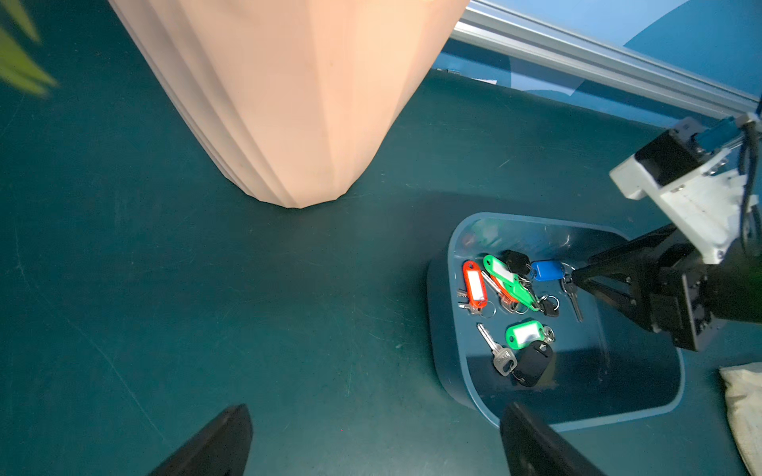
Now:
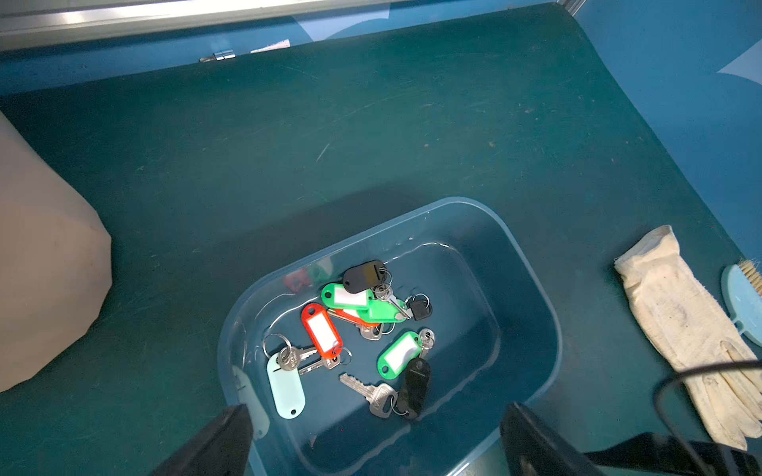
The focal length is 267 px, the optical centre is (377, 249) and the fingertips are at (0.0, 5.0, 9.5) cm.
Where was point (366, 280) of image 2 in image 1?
[516, 266]
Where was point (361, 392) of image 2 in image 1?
[490, 345]
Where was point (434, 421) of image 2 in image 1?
[541, 400]
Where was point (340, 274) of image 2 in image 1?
[500, 252]
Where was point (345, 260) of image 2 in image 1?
[507, 242]
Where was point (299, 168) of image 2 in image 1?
[486, 166]
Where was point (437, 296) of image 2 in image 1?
[563, 308]
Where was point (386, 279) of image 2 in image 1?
[529, 273]
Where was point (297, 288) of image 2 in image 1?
[467, 243]
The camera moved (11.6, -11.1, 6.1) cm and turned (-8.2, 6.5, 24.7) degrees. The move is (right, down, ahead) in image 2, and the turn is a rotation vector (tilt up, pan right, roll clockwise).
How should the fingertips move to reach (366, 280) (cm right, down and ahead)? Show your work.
Same point in image 1: (516, 266)
Lens distortion: small
Corrected for the turn = (516, 266) rotated by (8.2, -6.5, -24.7) degrees = (469, 178)
Disparity in x = 469 - 366 = 103 px
Pixels from centre = 469 - 377 = 92 px
Depth = (focal length * move right - pixels from centre * move ahead) / disparity = (267 * 11.6 - 92 * 6.1) / 103 = (3097.2 - 561.2) / 103 = 2536 / 103 = 24.6 cm
Right of the camera ~ -1.0 cm
Down from the camera ~ 2.7 cm
From the fingertips = (right, down, depth) - fingertips = (-1.0, 2.7, 24.6) - (0.0, 5.0, 9.5) = (-1.0, -2.3, 15.1) cm
If I closed now, would that point be between the fingertips? no
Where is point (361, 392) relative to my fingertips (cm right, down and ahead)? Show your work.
Same point in image 1: (490, 345)
Lens distortion: small
Corrected for the turn = (490, 345) rotated by (8.2, -6.5, -24.7) degrees = (474, 256)
Disparity in y = 256 - 392 = -136 px
Pixels from centre = 256 - 249 = 7 px
Depth = (focal length * move down - pixels from centre * move ahead) / disparity = (267 * (-11.1) - 7 * 6.1) / (-136) = (-2963.7 - 42.7) / (-136) = -3006.4 / (-136) = 22.1 cm
Right of the camera ~ -1.3 cm
Down from the camera ~ 11.1 cm
From the fingertips = (right, down, depth) - fingertips = (-1.3, 11.1, 22.1) - (0.0, 5.0, 9.5) = (-1.3, 6.1, 12.6) cm
If I closed now, would that point be between the fingertips? no
